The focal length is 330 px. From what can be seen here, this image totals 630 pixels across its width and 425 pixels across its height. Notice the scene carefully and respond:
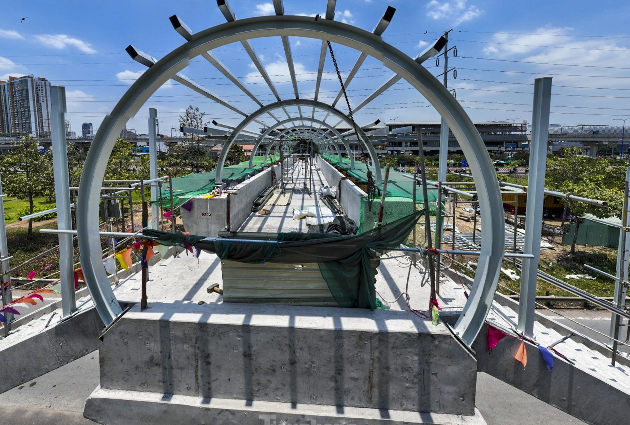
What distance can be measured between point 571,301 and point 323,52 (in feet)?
39.2

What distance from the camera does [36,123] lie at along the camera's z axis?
56.5 meters

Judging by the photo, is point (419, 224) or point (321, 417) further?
point (419, 224)

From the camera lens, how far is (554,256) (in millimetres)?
15701

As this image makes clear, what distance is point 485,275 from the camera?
380 centimetres

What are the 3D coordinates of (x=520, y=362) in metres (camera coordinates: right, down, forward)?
(2.48, 1.82, 4.11)

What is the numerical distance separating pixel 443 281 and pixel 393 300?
5.21 ft

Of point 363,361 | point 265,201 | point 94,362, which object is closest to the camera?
point 363,361

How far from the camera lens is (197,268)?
573 centimetres

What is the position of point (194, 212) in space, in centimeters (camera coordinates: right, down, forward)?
(-295, -1, 799)

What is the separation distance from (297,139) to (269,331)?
31.5 metres

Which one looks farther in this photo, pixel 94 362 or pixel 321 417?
pixel 94 362

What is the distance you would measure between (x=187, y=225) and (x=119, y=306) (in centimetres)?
430

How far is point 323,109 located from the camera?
994 cm

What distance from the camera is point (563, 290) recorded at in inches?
496

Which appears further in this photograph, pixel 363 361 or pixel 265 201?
pixel 265 201

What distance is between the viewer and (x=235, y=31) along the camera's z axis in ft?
12.0

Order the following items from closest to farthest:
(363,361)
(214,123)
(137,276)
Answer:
(363,361) → (137,276) → (214,123)

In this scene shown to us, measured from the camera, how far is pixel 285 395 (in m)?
3.71

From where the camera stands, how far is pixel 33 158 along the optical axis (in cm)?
1606

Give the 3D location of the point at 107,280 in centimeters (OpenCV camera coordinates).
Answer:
(-260, 86, 410)

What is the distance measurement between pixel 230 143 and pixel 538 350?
9.87 metres

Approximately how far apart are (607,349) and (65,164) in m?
7.66
